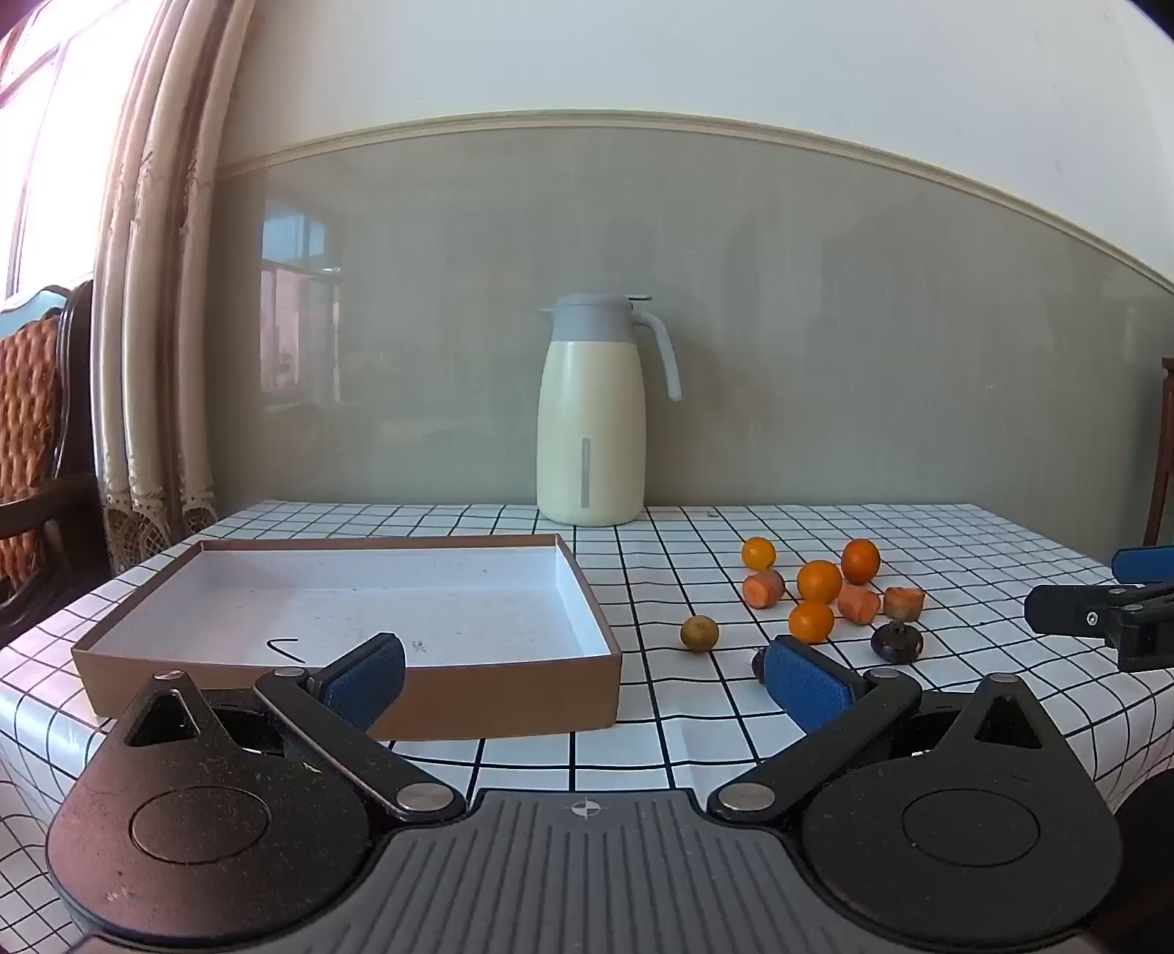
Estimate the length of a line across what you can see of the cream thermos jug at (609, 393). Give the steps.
Physical span: about 27.0 cm
Opposite edges: (603, 525), (614, 294)
Span in the image = sqrt((614 - 603)^2 + (525 - 294)^2) = 231 px
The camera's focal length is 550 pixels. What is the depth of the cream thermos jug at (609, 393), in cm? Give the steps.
Depth = focal length * physical span / span in the image = 550 * 27.0 / 231 = 64.3 cm
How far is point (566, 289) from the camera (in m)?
0.70
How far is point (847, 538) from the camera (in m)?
0.62
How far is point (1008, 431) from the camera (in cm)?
75.0
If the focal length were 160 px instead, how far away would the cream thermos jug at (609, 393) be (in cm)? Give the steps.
Depth = focal length * physical span / span in the image = 160 * 27.0 / 231 = 18.7 cm
